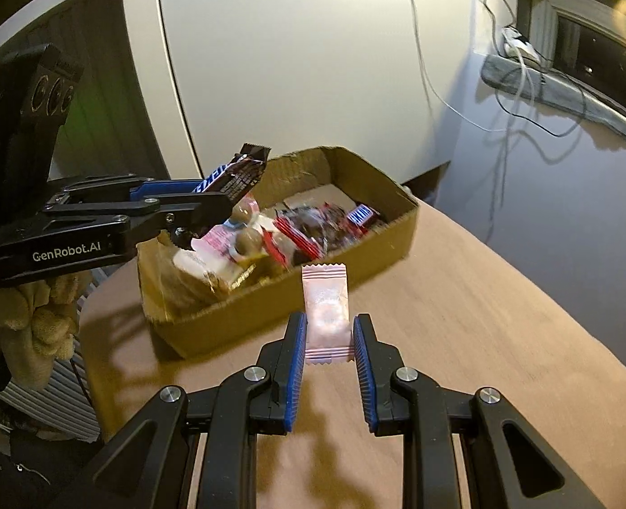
Prompt: Please tell me the depth of the spot at (225, 216) as seen from the camera.
[1] 102 millimetres
[2] 444 millimetres
[3] 166 millimetres
[4] 272 millimetres
Response: [3] 166 millimetres

Prompt: Please verify whether the lens is less than 370 millimetres from the spot at (559, 255).
[1] No
[2] Yes
Response: [1] No

Prompt: Is the spot at (400, 56) more remote from the camera than the spot at (475, 59)?
[1] No
[2] Yes
Response: [1] No

Prompt: Determine whether the spot at (345, 436) is positioned farther from the camera than the spot at (194, 75).
[1] Yes
[2] No
Response: [2] No

Prompt: So how far away from us is the spot at (257, 166) in this picture?
[1] 173 millimetres
[2] 97 millimetres
Response: [1] 173 millimetres

Prompt: what is distance between the spot at (475, 59) and the spot at (345, 436)
[1] 1575 millimetres
[2] 731 millimetres
[3] 3394 millimetres
Response: [2] 731 millimetres

Prompt: distance the spot at (225, 216) and the spot at (257, 166)
[1] 39 millimetres
[2] 109 millimetres
[3] 77 millimetres
[4] 55 millimetres
Response: [1] 39 millimetres

